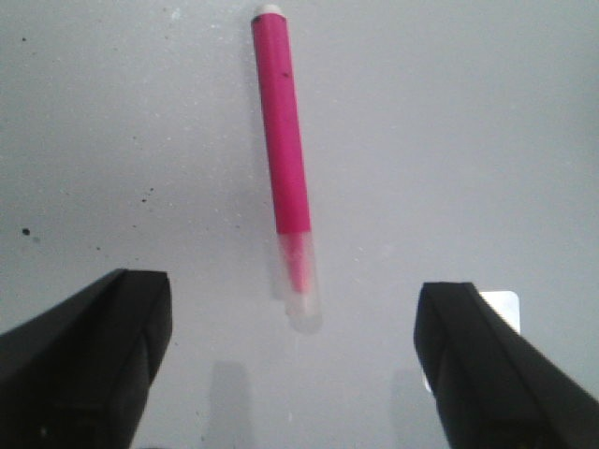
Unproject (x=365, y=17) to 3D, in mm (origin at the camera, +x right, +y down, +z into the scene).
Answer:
(30, -86, 212)

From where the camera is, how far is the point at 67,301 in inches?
3.58

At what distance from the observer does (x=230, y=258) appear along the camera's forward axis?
0.207 m

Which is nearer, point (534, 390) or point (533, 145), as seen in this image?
point (534, 390)

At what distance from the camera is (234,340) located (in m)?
0.206

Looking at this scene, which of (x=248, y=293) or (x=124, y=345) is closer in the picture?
(x=124, y=345)

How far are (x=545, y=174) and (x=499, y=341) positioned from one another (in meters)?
0.154

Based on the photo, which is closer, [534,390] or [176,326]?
[534,390]

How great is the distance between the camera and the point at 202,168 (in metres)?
0.207

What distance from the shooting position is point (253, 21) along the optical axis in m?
0.199

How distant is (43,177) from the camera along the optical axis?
204 millimetres

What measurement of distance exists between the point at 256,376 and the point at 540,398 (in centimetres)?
15.3

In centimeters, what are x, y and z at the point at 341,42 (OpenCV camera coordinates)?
(1.9, -7.4, 21.1)

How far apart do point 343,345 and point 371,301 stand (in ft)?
0.077

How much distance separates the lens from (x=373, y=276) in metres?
0.210

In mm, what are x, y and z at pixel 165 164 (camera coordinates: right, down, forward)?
(-61, -18, 206)

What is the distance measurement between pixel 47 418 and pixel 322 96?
16.9 centimetres

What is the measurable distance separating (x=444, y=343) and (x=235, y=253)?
0.426ft

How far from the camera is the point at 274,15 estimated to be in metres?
0.198

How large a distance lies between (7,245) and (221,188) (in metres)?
0.096

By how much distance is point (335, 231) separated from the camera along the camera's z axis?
20.9 centimetres
